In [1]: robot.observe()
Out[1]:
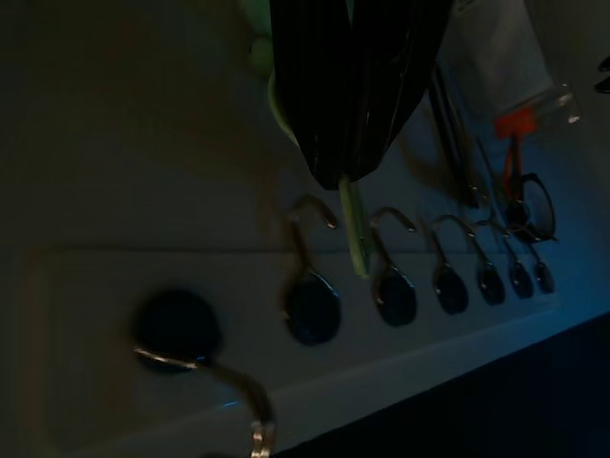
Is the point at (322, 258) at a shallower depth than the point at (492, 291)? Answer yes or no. yes
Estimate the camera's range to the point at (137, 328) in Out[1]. approximately 7.7 cm
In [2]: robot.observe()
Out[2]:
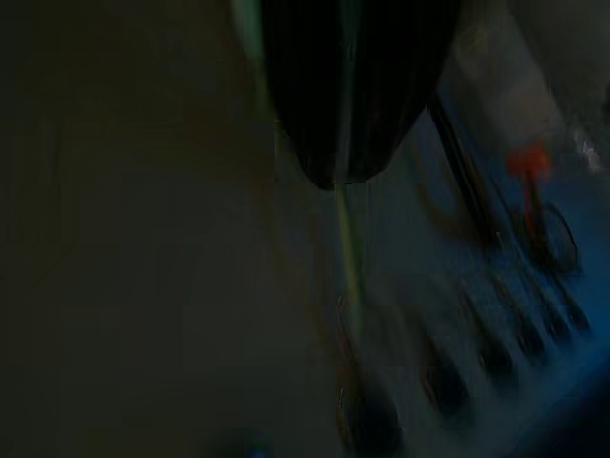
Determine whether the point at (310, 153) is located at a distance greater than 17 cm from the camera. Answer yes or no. no
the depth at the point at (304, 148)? approximately 8.0 cm
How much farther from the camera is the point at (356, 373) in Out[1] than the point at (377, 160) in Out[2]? 2.4 cm
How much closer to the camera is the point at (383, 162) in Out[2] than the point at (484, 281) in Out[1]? 7.8 cm
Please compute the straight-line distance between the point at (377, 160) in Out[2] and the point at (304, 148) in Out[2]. approximately 1.6 cm
